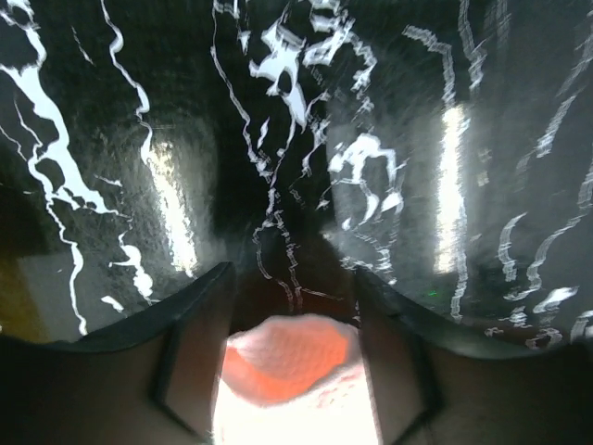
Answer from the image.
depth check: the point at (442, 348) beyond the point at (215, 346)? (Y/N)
N

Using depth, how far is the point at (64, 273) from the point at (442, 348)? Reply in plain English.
The estimated distance from the point at (442, 348) to the point at (64, 273) is 17.4 cm.

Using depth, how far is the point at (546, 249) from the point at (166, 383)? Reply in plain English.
Going straight from the point at (546, 249) to the point at (166, 383) covers 20.6 cm.

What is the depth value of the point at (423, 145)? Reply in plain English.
From the viewpoint of this photo, the point at (423, 145) is 16.7 cm away.

